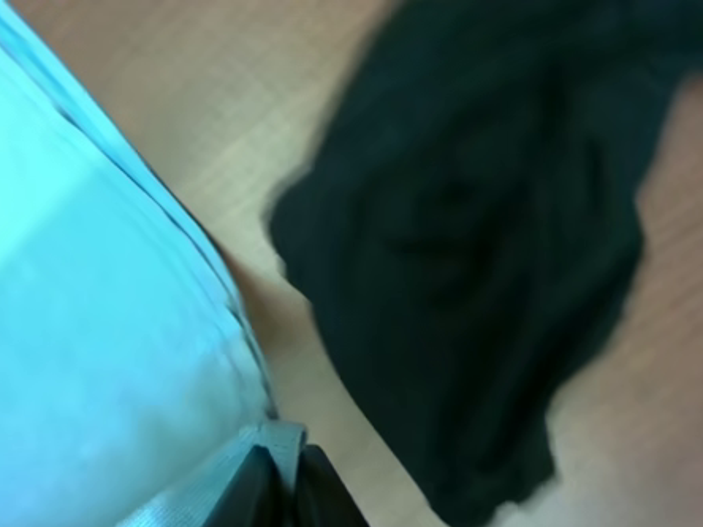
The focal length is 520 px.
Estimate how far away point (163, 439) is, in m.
0.278
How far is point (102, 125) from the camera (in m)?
0.267
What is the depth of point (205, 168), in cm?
26.7
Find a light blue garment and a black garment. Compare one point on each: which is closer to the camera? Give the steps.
Light blue garment: at (24, 371), depth: about 28.3 cm
Black garment: at (456, 231), depth: about 24.3 cm
Compare the depths: 24.3 < 28.3
Closer: black garment
